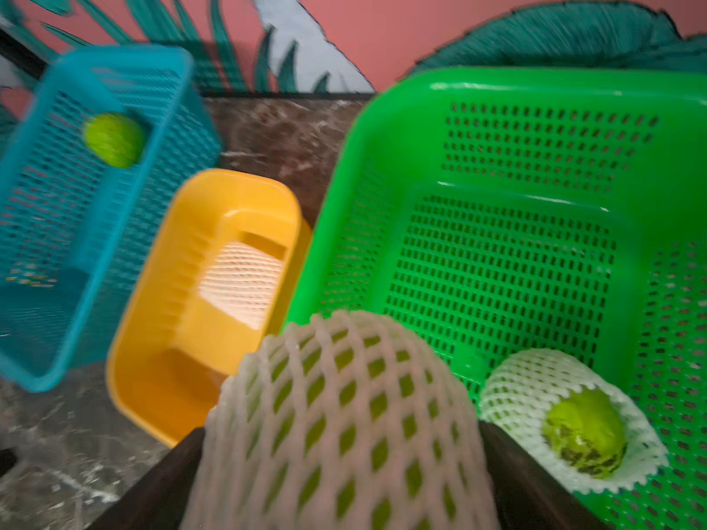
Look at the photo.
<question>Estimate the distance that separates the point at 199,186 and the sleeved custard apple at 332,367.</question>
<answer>0.316 m</answer>
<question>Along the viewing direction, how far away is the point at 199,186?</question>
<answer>0.320 m</answer>
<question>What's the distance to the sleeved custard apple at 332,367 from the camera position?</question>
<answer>0.071 m</answer>
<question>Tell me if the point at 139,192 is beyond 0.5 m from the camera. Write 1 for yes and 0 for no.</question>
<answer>0</answer>
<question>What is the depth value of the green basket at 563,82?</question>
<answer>0.203 m</answer>
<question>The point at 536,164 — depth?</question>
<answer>0.254 m</answer>
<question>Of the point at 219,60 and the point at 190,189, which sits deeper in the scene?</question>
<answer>the point at 219,60</answer>
